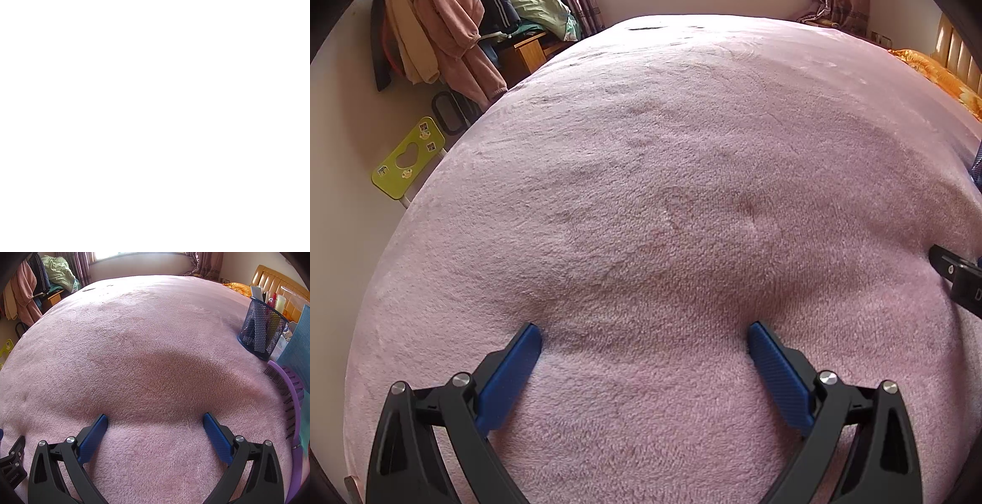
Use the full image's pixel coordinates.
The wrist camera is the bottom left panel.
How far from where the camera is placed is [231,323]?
0.641 feet

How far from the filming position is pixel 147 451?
0.273 ft

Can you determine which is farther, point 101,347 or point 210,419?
point 101,347

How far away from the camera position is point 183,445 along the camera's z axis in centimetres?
8.7

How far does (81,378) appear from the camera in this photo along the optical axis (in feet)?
0.358

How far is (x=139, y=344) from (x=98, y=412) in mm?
91

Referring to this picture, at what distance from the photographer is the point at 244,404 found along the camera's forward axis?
0.340 feet

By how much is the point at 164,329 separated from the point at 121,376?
94 millimetres

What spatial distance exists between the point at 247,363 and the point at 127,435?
178mm

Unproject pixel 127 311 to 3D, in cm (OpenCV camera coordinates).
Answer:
(-5.2, -12.8, 18.5)

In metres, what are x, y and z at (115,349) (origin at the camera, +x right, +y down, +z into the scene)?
(-0.048, -0.039, 0.132)

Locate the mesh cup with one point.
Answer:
(261, 329)

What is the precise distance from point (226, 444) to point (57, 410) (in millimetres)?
153

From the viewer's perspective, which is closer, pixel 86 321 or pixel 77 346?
pixel 77 346

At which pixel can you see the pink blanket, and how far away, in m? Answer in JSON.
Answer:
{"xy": [151, 333], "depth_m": 0.150}

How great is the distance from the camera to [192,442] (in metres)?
0.088

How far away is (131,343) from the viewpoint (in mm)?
138

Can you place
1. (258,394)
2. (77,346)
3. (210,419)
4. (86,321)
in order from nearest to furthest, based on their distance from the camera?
(210,419) < (258,394) < (77,346) < (86,321)

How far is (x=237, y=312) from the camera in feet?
0.807
